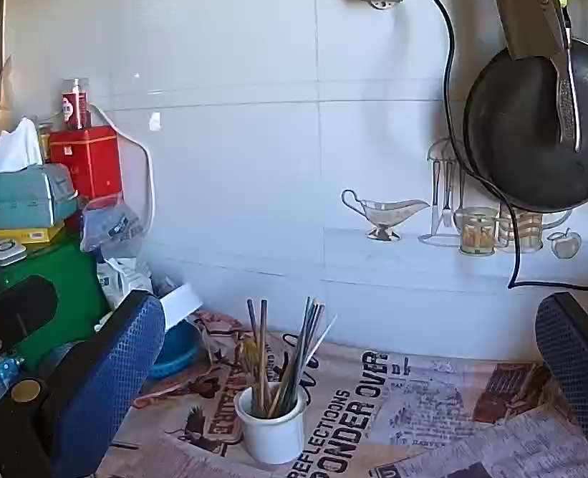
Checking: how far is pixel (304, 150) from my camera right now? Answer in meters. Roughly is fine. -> Around 0.68 meters.
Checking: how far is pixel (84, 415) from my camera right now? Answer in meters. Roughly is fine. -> Around 0.08 meters.
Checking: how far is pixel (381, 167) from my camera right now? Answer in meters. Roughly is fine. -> Around 0.64 meters.
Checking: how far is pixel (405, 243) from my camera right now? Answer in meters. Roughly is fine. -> Around 0.67 meters.
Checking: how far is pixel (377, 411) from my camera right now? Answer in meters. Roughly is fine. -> Around 0.67 meters.
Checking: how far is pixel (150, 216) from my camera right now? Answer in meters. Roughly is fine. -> Around 0.85 meters.
